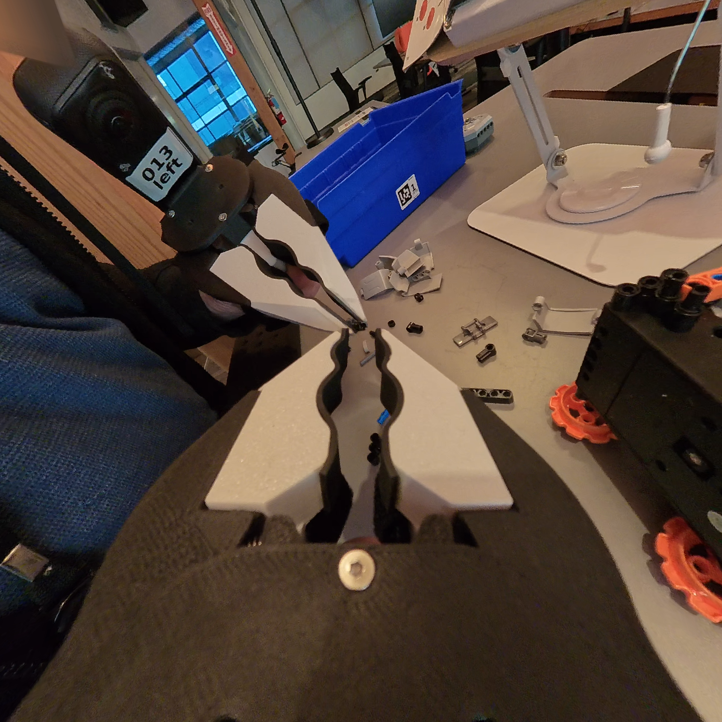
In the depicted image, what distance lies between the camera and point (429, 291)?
33.1 centimetres

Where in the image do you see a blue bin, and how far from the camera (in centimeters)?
(390, 164), 40.1 centimeters

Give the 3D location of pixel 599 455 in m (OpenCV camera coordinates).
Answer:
(0.136, 0.054, 0.173)

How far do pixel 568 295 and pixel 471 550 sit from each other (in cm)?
26.2

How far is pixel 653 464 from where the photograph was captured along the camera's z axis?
0.12 m

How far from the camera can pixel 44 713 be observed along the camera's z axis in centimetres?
3.9

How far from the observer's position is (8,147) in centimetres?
28.1

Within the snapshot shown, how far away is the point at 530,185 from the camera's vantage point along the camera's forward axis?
36.1 cm

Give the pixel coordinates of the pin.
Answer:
(356, 324)

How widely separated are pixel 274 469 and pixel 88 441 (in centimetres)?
20.1

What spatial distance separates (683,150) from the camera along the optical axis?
0.28 m

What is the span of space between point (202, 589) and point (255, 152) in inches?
242.53

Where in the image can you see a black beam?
[488,394]

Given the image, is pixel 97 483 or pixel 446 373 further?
pixel 446 373

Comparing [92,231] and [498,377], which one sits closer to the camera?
[498,377]

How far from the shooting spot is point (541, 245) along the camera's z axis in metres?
0.29

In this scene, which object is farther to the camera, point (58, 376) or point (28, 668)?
point (58, 376)

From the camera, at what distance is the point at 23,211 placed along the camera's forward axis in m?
0.23

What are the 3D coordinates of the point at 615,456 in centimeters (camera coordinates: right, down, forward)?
(14.2, 5.3, 16.9)

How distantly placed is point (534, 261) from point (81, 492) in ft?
1.27
